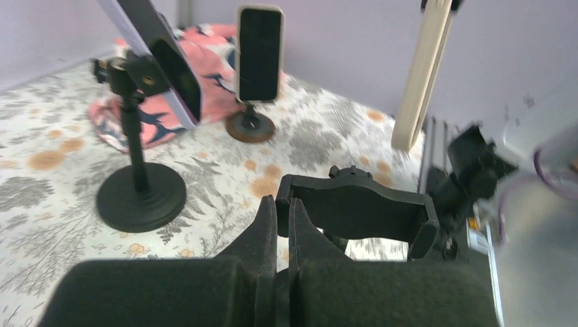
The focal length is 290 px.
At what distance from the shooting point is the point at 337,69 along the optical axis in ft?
2.506

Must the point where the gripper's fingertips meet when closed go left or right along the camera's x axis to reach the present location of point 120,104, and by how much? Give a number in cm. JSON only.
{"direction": "left", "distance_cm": 17.1}

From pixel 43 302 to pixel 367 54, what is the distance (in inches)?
28.90

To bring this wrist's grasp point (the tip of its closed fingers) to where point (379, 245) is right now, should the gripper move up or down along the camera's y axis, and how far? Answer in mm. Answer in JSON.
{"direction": "down", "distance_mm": 98}

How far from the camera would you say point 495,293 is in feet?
1.346

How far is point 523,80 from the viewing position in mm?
629

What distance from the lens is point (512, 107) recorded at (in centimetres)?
38.5

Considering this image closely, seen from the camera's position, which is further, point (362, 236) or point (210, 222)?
point (210, 222)

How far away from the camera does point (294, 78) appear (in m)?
0.739

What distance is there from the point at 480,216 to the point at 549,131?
0.685 ft

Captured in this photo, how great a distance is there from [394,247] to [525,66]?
511mm

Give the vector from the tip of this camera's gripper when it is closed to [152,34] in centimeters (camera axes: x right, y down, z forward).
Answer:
(-11.8, -13.4, 10.4)

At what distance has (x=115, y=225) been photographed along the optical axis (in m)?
0.357

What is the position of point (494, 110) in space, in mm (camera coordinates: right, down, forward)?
(481, -132, 683)

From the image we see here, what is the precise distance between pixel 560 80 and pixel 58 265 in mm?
911

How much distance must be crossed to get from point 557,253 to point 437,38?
0.550m

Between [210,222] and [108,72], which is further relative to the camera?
[210,222]

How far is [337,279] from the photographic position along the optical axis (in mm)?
33

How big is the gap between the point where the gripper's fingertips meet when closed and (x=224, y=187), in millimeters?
312

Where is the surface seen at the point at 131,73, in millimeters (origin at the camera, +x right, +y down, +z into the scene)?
(-130, -77, 239)

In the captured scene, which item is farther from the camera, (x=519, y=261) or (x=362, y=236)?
(x=519, y=261)

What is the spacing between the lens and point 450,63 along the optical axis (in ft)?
2.171

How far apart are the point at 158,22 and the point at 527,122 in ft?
1.443

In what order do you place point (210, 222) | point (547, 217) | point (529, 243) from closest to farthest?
point (210, 222), point (529, 243), point (547, 217)

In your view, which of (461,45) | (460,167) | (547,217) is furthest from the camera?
(461,45)

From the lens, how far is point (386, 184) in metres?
0.528

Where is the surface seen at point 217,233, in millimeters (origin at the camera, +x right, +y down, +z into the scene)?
(-97, 89, 389)
